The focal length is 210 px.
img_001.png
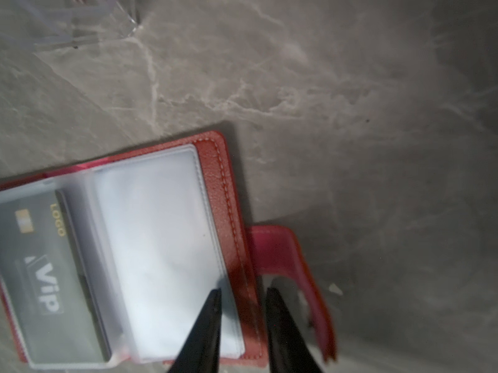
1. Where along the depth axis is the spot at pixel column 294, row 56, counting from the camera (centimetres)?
7.9 cm
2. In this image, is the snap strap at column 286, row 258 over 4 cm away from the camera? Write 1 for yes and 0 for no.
1
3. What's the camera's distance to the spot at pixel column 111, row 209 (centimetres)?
10.0 cm
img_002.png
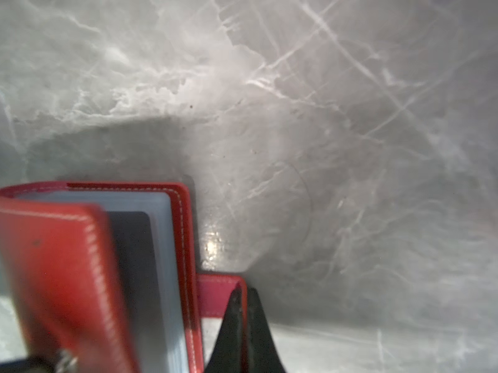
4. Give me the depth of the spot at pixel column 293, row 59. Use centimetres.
7.4 cm
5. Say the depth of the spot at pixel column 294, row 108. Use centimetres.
7.8 cm
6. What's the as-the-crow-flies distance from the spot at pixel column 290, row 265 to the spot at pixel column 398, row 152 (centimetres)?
5.8 cm
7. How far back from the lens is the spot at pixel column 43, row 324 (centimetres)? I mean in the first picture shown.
11.2 cm
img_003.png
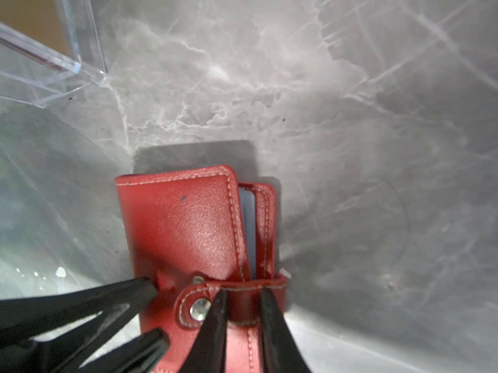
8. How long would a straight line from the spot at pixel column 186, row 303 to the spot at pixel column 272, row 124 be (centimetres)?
8.6 cm
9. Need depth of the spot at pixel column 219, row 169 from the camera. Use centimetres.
9.0 cm
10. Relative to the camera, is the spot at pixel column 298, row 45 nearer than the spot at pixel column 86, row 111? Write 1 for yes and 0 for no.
1
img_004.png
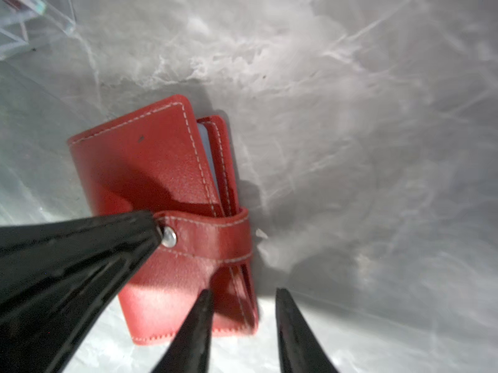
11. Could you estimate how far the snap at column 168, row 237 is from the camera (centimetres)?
9.2 cm
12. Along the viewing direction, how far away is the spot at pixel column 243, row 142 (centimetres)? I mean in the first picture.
8.8 cm
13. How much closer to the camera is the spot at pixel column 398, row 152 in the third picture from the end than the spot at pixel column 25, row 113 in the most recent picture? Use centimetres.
4.5 cm
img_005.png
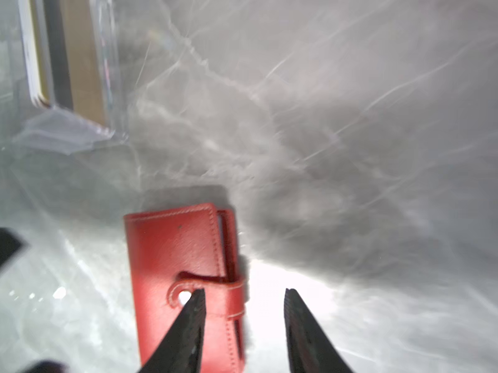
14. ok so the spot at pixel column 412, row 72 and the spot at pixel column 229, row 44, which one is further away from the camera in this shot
The spot at pixel column 229, row 44
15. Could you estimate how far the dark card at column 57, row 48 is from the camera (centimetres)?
9.8 cm
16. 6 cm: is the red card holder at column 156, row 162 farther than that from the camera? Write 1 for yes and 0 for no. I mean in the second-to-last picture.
1
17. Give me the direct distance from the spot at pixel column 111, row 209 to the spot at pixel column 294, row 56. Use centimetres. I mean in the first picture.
10.3 cm
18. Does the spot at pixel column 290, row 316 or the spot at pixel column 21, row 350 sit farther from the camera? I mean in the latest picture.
The spot at pixel column 21, row 350
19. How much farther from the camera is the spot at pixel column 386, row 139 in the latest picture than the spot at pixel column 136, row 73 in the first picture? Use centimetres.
2.8 cm
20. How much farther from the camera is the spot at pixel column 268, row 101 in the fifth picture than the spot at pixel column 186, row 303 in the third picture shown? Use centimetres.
3.3 cm
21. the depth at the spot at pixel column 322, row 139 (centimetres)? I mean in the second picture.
7.9 cm
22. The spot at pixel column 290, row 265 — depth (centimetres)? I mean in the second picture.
9.2 cm
